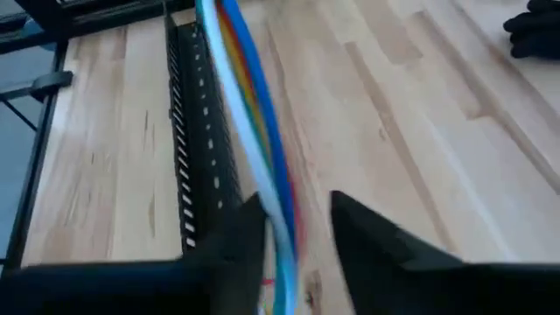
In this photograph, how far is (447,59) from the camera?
0.346 metres

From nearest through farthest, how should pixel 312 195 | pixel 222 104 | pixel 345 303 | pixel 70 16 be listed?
1. pixel 345 303
2. pixel 312 195
3. pixel 222 104
4. pixel 70 16

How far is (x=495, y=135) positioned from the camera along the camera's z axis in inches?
11.56

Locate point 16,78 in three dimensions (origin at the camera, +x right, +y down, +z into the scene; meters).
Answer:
(-0.417, -0.125, 0.445)

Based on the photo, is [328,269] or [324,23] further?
[324,23]

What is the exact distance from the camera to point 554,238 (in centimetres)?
24.1

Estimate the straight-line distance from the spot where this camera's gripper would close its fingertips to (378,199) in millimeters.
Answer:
191

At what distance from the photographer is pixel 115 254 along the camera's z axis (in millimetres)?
287

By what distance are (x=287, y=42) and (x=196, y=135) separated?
0.186 metres

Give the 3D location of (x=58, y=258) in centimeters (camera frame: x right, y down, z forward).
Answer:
(-22.9, 10.6, 29.1)

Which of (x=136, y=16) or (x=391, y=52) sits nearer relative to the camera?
(x=391, y=52)

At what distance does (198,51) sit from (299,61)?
0.147m

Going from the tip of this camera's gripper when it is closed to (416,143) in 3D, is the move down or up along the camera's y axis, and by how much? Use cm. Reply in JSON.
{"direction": "up", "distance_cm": 3.2}

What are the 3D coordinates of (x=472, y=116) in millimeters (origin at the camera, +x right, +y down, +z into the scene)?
(214, -44, 307)

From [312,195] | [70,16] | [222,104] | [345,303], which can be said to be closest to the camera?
[345,303]

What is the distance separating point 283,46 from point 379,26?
0.135m

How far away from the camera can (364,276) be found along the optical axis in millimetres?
73

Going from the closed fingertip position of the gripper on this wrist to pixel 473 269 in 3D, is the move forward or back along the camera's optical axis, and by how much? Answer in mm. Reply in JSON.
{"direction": "back", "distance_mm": 71}

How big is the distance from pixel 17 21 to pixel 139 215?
465 mm

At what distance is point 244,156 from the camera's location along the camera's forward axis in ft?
1.056

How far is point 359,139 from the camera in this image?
1.021ft

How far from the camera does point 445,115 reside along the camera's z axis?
1.023 ft

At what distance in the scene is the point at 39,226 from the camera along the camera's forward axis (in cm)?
31.7

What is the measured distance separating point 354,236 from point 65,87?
510 millimetres

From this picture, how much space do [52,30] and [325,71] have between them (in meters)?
0.458

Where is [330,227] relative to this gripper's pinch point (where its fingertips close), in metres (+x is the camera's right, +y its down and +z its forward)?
(0.040, 0.049, 0.160)

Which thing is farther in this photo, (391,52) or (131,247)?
(391,52)
